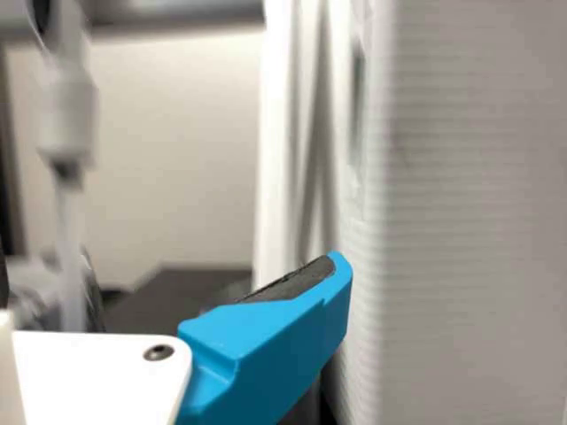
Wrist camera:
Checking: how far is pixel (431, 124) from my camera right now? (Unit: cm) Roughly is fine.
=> 19 cm
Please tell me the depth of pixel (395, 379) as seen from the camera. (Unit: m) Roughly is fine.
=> 0.22 m
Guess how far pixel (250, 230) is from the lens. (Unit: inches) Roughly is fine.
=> 36 in
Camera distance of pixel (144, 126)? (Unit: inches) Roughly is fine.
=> 36 in
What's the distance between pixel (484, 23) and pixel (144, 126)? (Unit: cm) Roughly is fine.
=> 86 cm
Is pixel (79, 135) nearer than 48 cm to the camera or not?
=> Yes
